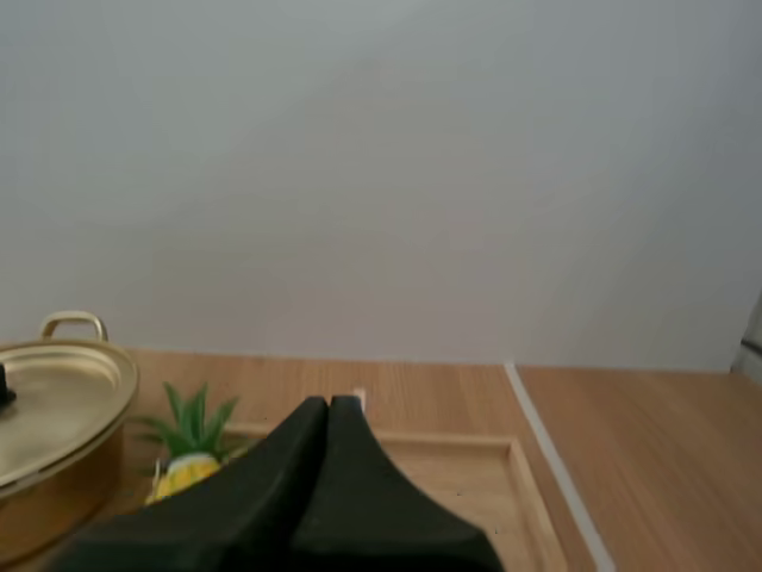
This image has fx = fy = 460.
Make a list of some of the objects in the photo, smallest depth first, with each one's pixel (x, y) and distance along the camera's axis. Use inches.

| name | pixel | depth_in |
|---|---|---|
| toy pineapple | [194, 447] | 11.6 |
| gold pot with lid | [64, 404] | 12.0 |
| wooden tray | [488, 483] | 13.6 |

